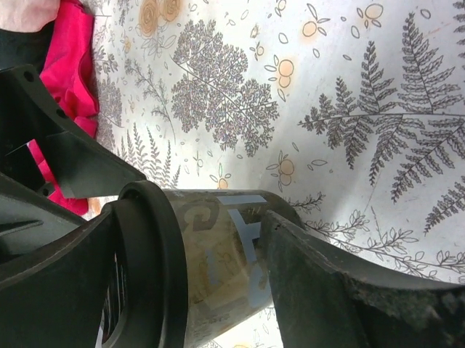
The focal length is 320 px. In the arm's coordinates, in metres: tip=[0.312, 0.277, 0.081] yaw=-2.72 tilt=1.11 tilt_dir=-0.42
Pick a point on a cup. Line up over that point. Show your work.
Cup: at (221, 246)
Where the gripper would land: (188, 216)
Offset right in the image: about 0.018 m
Offset up in the image: about -0.011 m
Image right, in the arm's axes = (cos(yaw), sin(yaw)) = (cos(-2.72), sin(-2.72)) = (-0.912, -0.409)
Image up, in the arm's axes = (-sin(yaw), cos(yaw)) = (0.409, -0.912)
Move = offset right * image right + offset up * image up = 0.018 * (-0.912, -0.409) + (-0.011) * (0.409, -0.912) = (-0.021, 0.003) m
Target = tip + move = (0.312, 0.277) + (-0.021, 0.003) = (0.291, 0.280) m
Length of the move = sqrt((-0.021)^2 + 0.003^2) = 0.021 m
Lined up before moving (within 0.02 m)? 0.021 >= 0.02, so no
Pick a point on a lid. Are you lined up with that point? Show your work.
Lid: at (155, 261)
Where the gripper would land: (188, 216)
Offset right in the image: about 0.014 m, after correcting for the viewing angle (in raw pixels, the point is left of the landing spot)
Offset up in the image: about -0.011 m
Image right, in the arm's axes = (cos(yaw), sin(yaw)) = (cos(-2.72), sin(-2.72)) = (-0.912, -0.409)
Image up, in the arm's axes = (-sin(yaw), cos(yaw)) = (0.409, -0.912)
Move = offset right * image right + offset up * image up = 0.014 * (-0.912, -0.409) + (-0.011) * (0.409, -0.912) = (-0.017, 0.004) m
Target = tip + move = (0.312, 0.277) + (-0.017, 0.004) = (0.295, 0.281) m
Length of the move = sqrt((-0.017)^2 + 0.004^2) = 0.017 m
Lined up (within 0.02 m)? 0.017 < 0.02, so yes
